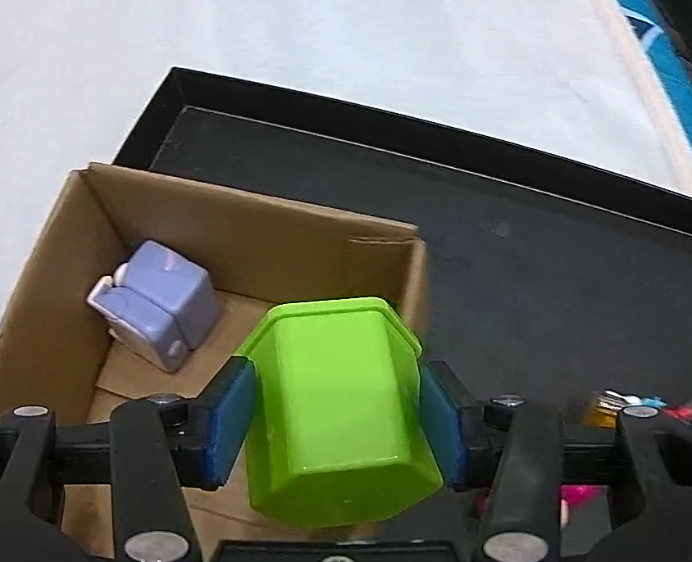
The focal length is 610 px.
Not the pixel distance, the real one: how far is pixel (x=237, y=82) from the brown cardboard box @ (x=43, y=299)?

~178 millimetres

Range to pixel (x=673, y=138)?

~363 millimetres

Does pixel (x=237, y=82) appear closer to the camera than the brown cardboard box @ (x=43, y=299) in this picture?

No

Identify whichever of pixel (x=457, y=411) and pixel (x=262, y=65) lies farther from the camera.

Pixel (x=262, y=65)

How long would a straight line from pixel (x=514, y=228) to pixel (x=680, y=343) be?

~122 millimetres

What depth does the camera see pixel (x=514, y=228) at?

~342 millimetres

